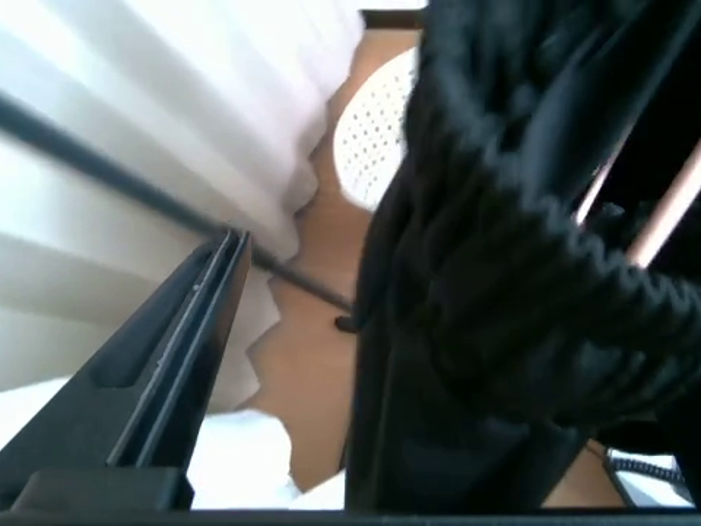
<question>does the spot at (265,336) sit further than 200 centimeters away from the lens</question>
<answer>no</answer>
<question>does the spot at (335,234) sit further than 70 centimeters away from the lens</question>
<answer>yes</answer>
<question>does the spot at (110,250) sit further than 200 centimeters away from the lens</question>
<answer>no</answer>
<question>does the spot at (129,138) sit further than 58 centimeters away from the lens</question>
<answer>yes</answer>
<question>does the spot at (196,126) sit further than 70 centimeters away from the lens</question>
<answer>yes</answer>
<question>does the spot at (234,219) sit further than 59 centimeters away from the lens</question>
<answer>yes</answer>
